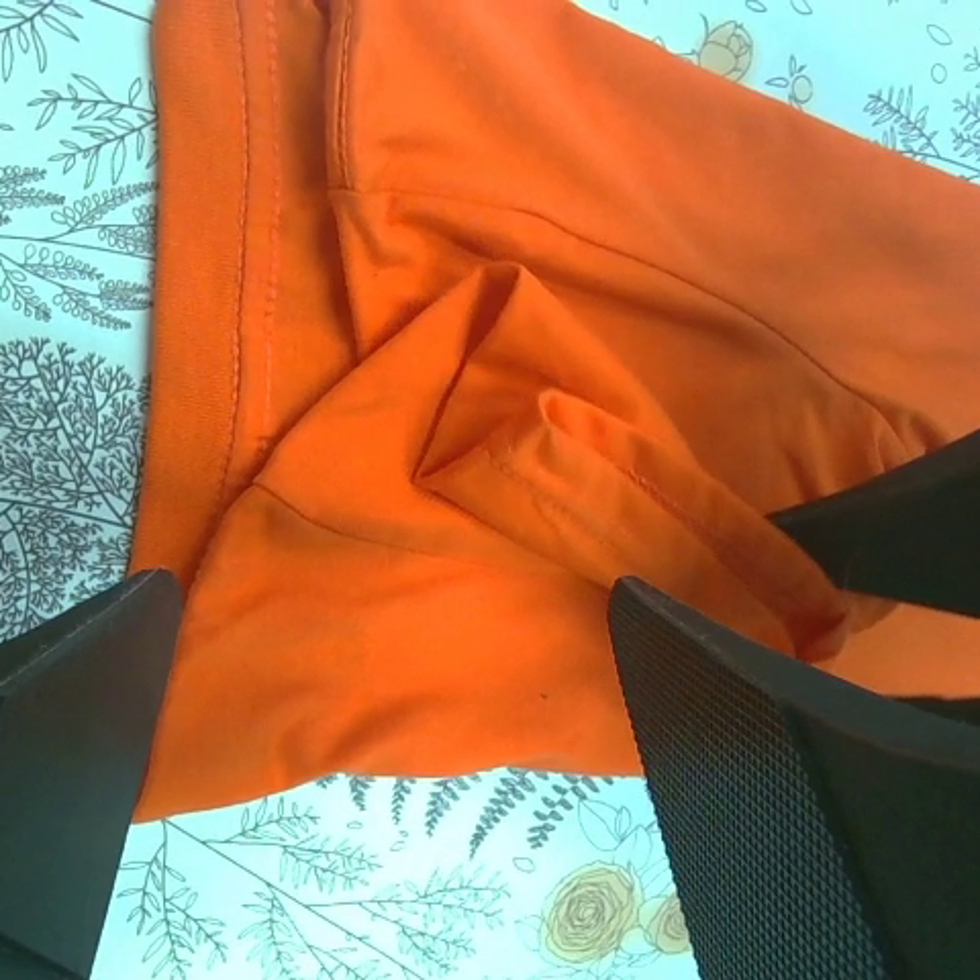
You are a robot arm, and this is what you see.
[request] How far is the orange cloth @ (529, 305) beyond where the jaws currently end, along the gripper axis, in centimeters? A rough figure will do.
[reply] 9 cm
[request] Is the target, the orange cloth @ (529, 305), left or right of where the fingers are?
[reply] right
